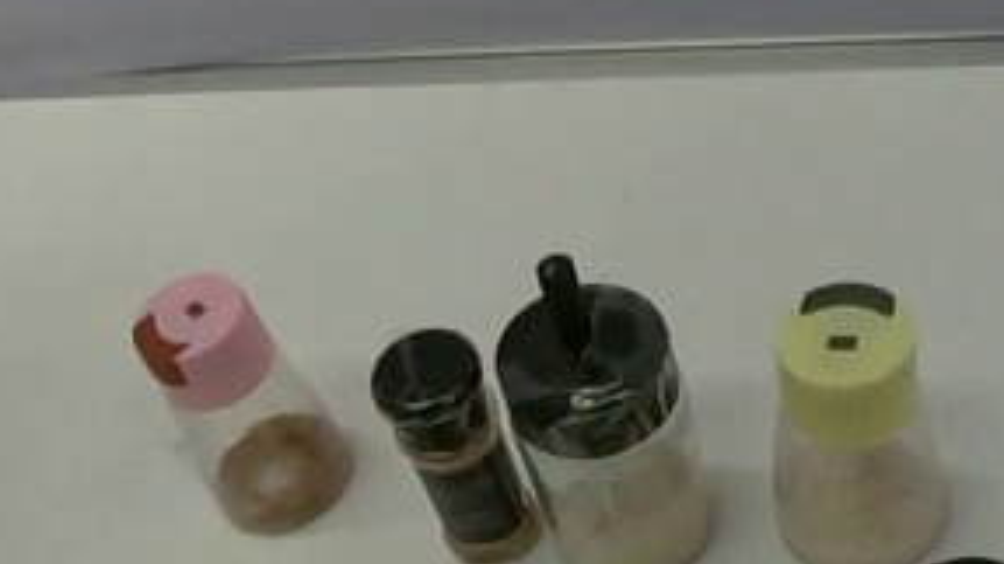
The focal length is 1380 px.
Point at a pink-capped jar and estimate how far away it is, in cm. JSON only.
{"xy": [264, 439], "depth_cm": 56.1}
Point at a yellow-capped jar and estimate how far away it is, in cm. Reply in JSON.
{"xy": [855, 453], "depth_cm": 46.5}
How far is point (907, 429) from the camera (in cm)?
46.9
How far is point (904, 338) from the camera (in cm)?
44.6
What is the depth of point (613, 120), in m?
0.711
